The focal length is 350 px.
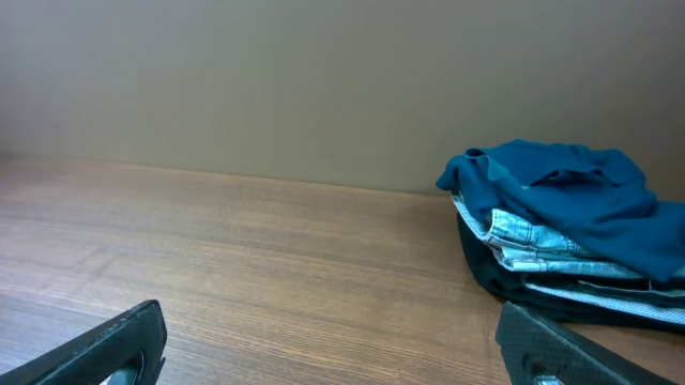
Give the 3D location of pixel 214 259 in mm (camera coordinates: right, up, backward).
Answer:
(-158, -86, -439)

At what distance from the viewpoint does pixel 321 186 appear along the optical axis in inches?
25.25

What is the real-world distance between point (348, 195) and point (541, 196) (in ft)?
1.005

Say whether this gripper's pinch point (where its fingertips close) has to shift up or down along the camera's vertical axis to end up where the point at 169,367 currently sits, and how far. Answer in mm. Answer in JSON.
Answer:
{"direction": "down", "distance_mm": 117}

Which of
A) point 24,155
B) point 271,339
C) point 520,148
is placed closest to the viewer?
point 271,339

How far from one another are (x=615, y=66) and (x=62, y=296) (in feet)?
2.421

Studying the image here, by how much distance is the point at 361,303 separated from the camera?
36.9 cm

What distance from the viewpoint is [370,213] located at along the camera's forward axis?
1.811 feet

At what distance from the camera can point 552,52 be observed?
474 mm

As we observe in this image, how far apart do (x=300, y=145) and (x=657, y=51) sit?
528mm

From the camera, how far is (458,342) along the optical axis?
32.3cm

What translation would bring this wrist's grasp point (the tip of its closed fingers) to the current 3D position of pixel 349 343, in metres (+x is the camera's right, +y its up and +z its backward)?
(0.010, -0.106, -0.226)

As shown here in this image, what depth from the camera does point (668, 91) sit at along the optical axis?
1.523ft

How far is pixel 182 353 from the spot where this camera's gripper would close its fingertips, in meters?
0.280

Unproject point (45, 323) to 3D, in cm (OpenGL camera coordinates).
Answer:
(-29.0, -13.1, -34.0)

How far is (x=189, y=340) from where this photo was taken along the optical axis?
1.060ft

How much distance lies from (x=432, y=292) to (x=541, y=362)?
0.322 metres

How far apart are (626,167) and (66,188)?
88.5 cm

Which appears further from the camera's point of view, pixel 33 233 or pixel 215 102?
pixel 215 102

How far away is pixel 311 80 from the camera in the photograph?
0.571 metres

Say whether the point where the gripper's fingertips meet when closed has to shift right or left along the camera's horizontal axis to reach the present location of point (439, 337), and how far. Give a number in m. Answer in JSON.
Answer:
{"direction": "right", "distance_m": 0.095}

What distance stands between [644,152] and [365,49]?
44.0 cm

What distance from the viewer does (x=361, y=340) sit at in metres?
0.325

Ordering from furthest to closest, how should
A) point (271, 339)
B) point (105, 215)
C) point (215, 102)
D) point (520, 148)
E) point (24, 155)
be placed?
point (24, 155)
point (215, 102)
point (105, 215)
point (520, 148)
point (271, 339)

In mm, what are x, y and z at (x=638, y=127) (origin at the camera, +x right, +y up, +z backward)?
(429, 91, -493)

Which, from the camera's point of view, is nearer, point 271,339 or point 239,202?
point 271,339

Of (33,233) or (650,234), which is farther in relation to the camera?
(33,233)
